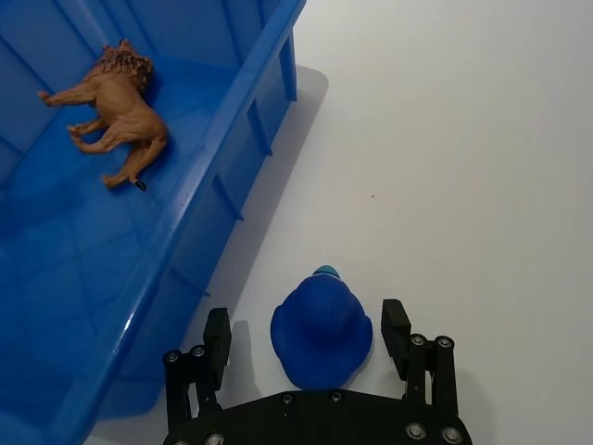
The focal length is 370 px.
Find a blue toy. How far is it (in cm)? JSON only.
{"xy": [321, 334], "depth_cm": 15.2}
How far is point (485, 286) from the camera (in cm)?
19.0
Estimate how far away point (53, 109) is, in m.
0.250
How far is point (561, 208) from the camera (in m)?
0.207
